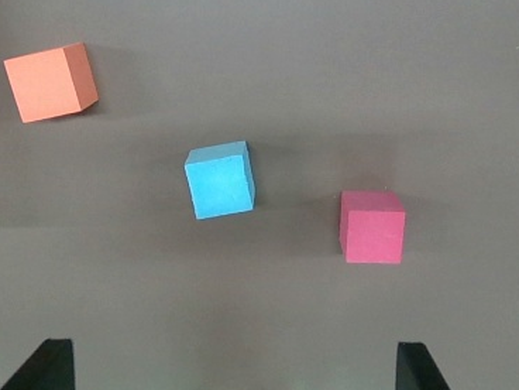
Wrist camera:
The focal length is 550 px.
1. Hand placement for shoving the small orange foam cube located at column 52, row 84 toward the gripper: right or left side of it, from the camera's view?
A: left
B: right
A
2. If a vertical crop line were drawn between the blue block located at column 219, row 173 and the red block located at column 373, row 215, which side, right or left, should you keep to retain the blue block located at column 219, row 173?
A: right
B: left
B
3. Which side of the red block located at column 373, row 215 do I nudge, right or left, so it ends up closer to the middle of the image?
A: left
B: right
B
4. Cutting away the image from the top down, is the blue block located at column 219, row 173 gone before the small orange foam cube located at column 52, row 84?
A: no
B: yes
A
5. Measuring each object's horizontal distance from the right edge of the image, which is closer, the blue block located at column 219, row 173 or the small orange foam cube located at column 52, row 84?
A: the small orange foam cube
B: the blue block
B
